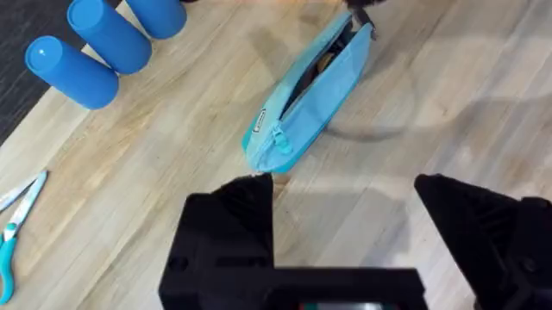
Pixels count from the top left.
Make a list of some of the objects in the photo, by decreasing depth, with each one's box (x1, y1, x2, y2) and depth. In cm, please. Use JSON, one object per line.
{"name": "blue plastic cup", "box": [127, 0, 187, 39], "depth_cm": 46.9}
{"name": "blue plastic cup", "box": [67, 0, 152, 74], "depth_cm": 43.9}
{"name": "blue plastic cup", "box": [25, 36, 119, 109], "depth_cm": 43.8}
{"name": "light blue pencil case", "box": [242, 12, 373, 173], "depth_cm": 35.7}

